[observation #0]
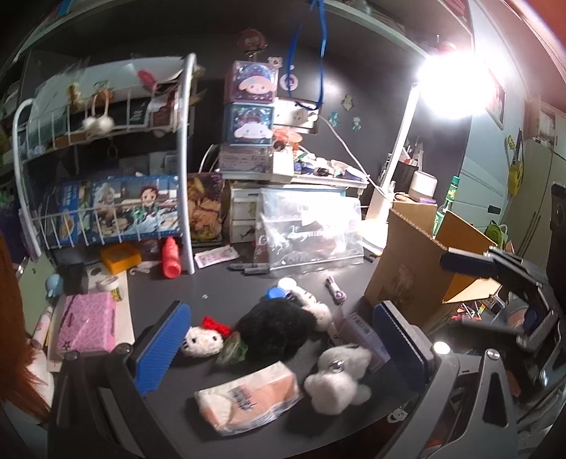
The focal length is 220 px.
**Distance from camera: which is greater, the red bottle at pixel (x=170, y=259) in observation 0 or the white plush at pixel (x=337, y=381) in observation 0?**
the red bottle

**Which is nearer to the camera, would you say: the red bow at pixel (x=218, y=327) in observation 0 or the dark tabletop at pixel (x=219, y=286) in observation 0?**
the red bow

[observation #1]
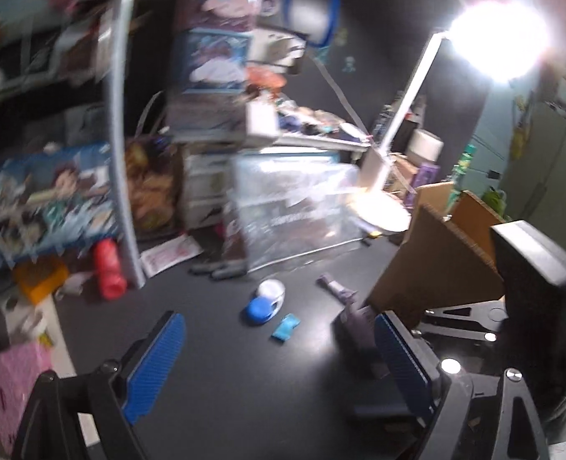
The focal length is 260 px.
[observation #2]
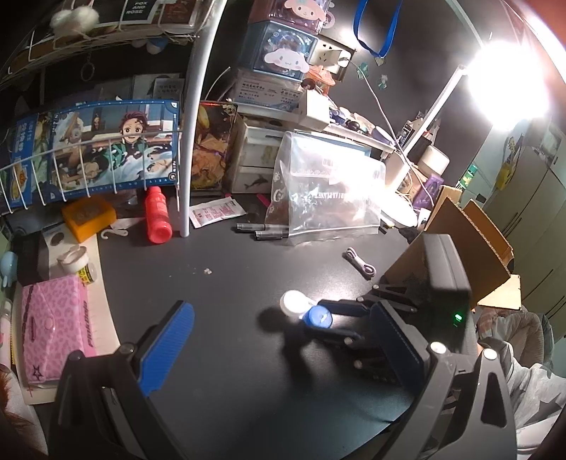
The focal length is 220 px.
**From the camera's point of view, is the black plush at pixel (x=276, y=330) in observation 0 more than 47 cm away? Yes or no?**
no

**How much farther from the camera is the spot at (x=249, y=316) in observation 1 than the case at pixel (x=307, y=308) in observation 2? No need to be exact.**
5 cm

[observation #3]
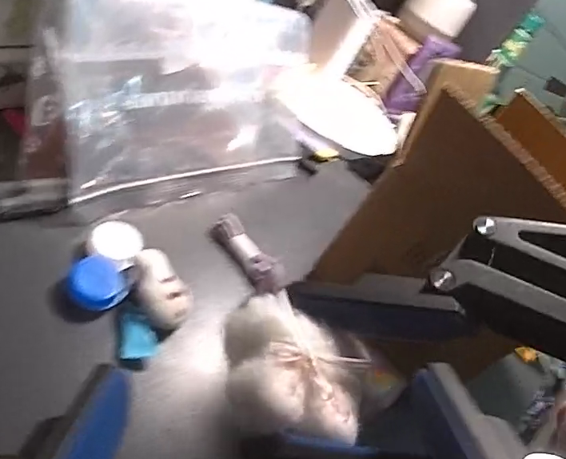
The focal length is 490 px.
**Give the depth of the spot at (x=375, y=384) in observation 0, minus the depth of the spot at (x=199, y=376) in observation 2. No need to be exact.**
6 cm

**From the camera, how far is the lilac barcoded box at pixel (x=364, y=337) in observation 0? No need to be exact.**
25 cm

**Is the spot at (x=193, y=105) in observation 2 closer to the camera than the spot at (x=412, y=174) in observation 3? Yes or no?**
yes

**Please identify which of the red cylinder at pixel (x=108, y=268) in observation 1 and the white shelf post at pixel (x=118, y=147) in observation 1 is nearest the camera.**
the white shelf post

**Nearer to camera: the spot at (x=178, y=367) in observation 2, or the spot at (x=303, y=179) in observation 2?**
the spot at (x=178, y=367) in observation 2

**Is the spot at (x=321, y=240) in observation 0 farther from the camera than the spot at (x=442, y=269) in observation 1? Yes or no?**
yes

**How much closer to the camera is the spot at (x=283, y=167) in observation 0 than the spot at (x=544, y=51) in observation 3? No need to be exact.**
77 cm

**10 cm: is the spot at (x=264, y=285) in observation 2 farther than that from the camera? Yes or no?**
yes

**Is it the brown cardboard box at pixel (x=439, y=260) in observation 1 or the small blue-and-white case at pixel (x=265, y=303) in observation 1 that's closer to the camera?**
the brown cardboard box

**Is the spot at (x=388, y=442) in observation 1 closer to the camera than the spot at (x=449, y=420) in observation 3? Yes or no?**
no

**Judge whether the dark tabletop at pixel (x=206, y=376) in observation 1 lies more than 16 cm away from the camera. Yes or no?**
yes

